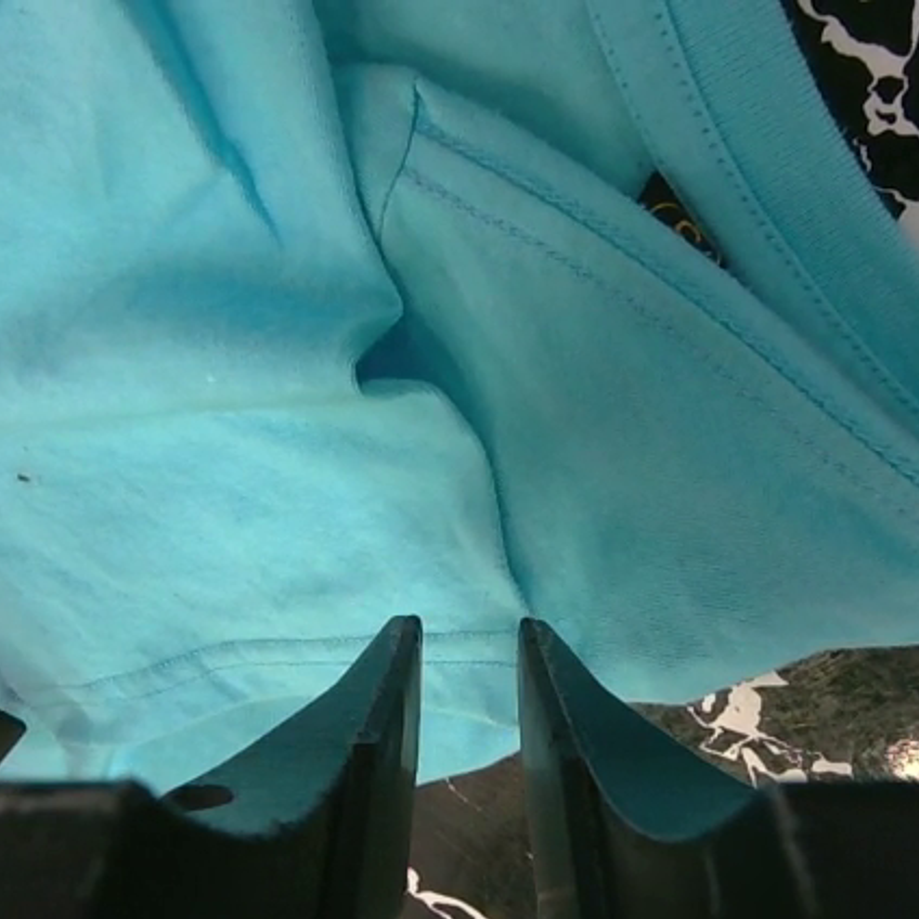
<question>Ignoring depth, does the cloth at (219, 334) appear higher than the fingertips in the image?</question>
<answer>Yes</answer>
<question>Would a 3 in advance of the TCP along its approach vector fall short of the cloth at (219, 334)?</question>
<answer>No</answer>
